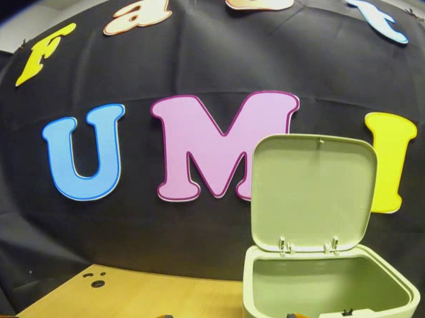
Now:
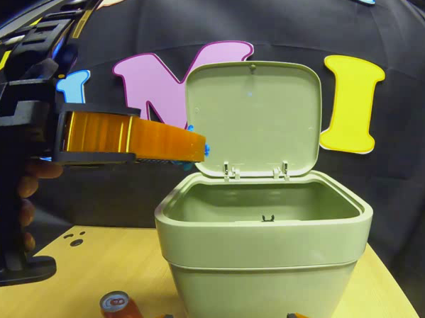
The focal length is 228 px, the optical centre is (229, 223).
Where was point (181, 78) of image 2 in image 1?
[225, 130]
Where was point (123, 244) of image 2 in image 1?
[149, 291]
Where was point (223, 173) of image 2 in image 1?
[279, 247]
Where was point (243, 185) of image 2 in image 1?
[296, 259]
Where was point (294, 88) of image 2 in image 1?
[353, 166]
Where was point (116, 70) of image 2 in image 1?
[154, 110]
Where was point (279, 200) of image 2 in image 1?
[324, 270]
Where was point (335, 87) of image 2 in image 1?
[372, 148]
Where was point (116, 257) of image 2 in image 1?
[144, 305]
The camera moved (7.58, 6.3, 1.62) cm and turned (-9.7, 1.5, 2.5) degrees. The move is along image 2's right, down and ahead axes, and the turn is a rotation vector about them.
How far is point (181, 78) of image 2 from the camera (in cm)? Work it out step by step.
Match in image 1: (225, 130)
Lens distortion: too large to triangulate
Depth ≈ 41.7 cm
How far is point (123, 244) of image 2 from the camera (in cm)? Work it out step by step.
Match in image 1: (149, 291)
Lens distortion: too large to triangulate
Depth ≈ 66.1 cm
